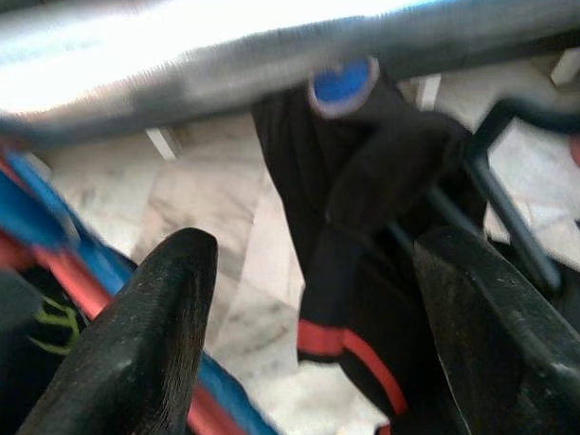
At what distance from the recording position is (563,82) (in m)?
1.04

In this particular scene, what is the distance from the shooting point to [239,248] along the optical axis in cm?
96.9

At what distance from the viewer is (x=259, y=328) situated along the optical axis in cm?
88.2

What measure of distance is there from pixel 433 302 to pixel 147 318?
0.06m

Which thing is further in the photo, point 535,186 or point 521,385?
point 535,186

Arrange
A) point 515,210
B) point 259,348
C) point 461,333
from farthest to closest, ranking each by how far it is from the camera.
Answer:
point 259,348 → point 515,210 → point 461,333

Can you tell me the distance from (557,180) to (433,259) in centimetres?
106.8

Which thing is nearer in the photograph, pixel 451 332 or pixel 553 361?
pixel 553 361

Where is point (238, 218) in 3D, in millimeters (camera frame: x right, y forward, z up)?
(-135, 1005, -2)

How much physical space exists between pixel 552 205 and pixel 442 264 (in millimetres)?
1031

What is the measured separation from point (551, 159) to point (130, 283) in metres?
1.15

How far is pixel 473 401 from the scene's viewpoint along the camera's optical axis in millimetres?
71

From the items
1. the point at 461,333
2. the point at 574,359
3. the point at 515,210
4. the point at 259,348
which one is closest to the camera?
the point at 574,359

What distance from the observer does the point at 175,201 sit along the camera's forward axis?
1.05 metres

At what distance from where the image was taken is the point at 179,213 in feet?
3.38

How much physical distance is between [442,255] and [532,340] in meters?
0.03

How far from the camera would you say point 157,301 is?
0.06m

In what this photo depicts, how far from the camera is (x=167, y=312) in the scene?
63 mm

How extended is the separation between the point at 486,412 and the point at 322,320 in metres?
0.14

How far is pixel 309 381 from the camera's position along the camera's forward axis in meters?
0.82

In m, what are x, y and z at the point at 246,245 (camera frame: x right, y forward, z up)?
(-0.109, 0.970, -0.071)

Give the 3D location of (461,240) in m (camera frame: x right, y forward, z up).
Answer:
(0.038, 0.085, -0.005)

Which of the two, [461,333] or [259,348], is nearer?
[461,333]
